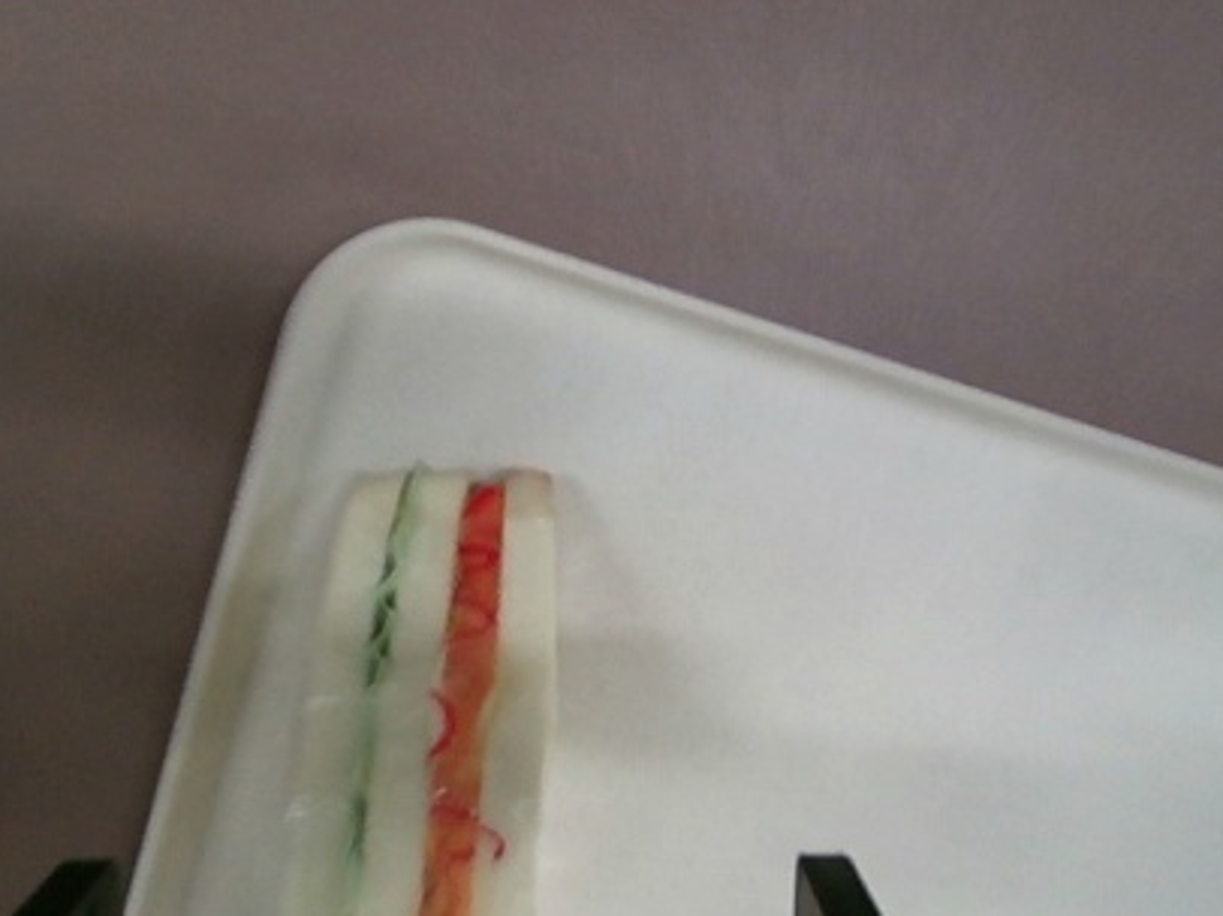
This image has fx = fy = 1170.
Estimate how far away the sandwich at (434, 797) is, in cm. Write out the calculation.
Physical size: about 5.2 cm
Opposite edges: (294, 789), (541, 804)
Size in the image = sqrt((541 - 294)^2 + (804 - 789)^2) = 247 px
Distance from the camera = focal length * physical size / size in the image = 1170 * 5.2 / 247 = 24.6 cm
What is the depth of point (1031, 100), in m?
0.275
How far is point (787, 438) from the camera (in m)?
0.282
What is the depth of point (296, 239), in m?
0.269
